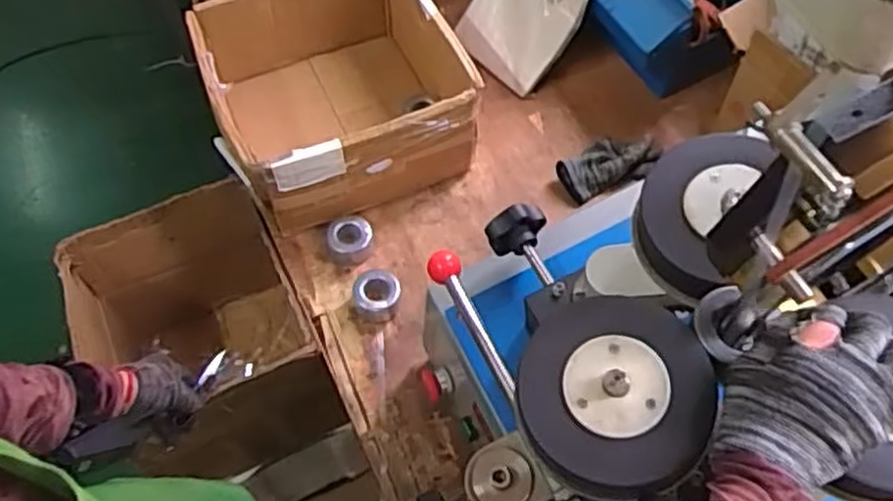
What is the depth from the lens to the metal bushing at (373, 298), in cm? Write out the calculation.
Edges: (377, 268), (377, 322)
Physical size across the line of sight ≈ 7.1 cm
Apparent size = 322 - 268 = 54 px
Focal length ≈ 740 px
Distance = focal length * physical size / apparent size = 740 * 7.1 / 54 = 97.3 cm
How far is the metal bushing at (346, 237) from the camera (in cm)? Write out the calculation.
Edges: (349, 216), (349, 265)
Physical size across the line of sight ≈ 6.8 cm
Apparent size = 265 - 216 = 49 px
Distance = focal length * physical size / apparent size = 740 * 6.8 / 49 = 102.7 cm
